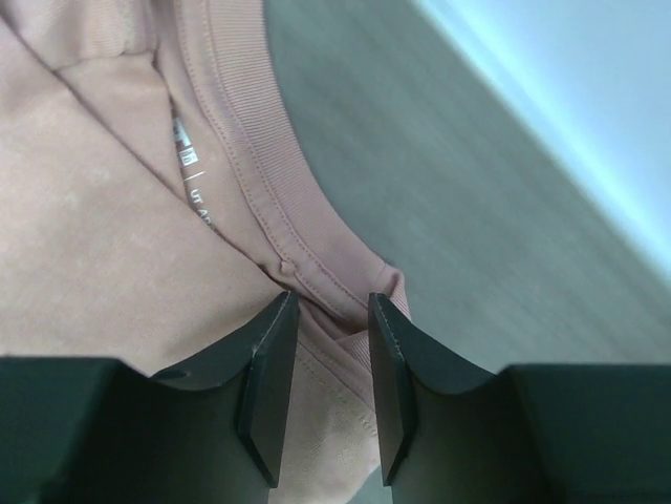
side offset the cloth at (x=164, y=205): left by 5.3 centimeters
